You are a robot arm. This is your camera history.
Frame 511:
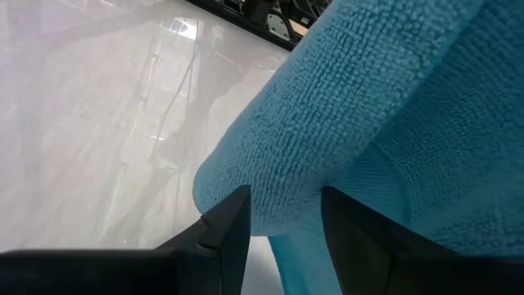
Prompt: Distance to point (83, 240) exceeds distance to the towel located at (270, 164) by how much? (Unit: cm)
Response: Approximately 8.2 cm.

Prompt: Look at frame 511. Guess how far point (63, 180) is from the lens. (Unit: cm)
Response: Approximately 20.5 cm.

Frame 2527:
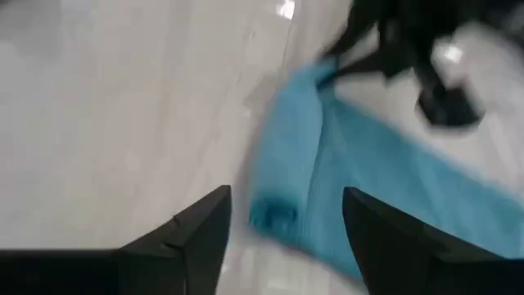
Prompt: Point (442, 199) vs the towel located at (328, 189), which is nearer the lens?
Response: The towel located at (328, 189).

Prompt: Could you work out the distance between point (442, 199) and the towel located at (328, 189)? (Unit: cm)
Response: Approximately 11.5 cm.

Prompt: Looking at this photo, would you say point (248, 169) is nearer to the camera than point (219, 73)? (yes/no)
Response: Yes.

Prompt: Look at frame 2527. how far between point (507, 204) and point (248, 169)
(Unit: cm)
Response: Approximately 26.2 cm.

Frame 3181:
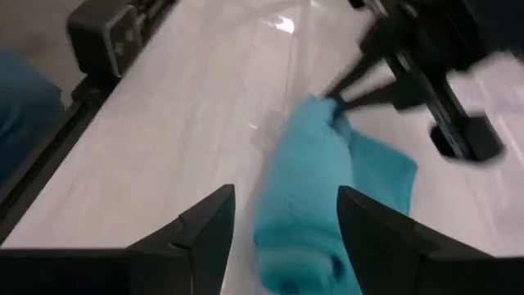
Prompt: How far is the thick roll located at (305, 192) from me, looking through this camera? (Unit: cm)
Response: Approximately 15.7 cm.

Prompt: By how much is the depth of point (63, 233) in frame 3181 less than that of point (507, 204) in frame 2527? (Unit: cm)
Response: 10.7 cm.

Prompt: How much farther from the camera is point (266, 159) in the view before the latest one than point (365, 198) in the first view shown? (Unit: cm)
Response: 6.1 cm.

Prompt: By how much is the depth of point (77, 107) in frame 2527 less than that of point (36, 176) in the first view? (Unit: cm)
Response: 3.2 cm.

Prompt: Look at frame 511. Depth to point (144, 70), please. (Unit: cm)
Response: Approximately 32.0 cm.

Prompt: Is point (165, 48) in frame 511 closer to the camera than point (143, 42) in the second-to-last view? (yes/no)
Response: No.

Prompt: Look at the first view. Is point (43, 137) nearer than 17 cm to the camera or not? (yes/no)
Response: No.

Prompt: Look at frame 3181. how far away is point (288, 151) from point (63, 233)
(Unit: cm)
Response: Approximately 14.3 cm.

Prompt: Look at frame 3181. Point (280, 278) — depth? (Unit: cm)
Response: Approximately 14.0 cm.

